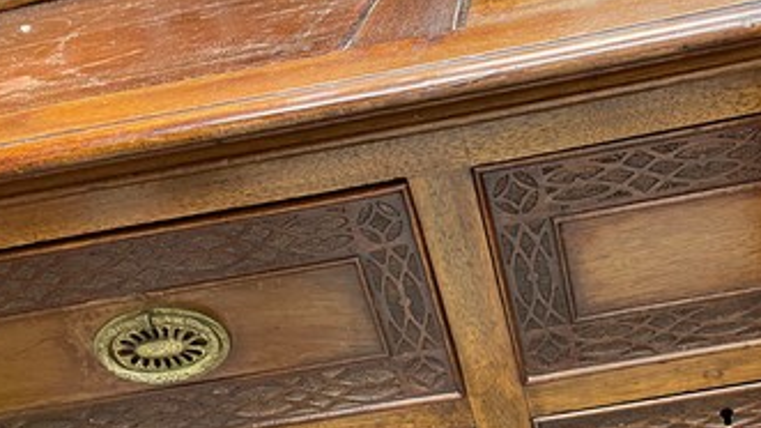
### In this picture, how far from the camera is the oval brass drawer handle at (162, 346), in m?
Roughly 0.775 m.

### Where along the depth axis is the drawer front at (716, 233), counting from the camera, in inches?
Roughly 29.0 in from the viewpoint.

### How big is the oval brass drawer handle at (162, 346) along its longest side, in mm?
Looks like 92 mm.

